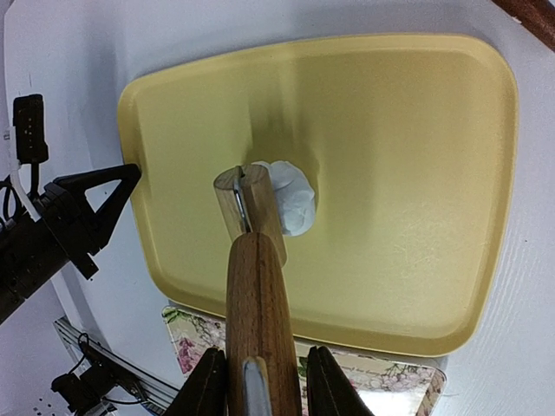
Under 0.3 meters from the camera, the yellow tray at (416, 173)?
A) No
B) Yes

B

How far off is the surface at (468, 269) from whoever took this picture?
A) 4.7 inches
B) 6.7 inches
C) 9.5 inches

B

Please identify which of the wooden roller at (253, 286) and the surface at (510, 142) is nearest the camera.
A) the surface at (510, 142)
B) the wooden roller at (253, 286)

B

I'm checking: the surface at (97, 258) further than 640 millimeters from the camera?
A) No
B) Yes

A

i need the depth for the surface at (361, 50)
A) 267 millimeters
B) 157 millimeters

B

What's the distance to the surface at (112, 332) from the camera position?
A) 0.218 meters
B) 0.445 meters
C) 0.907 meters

B

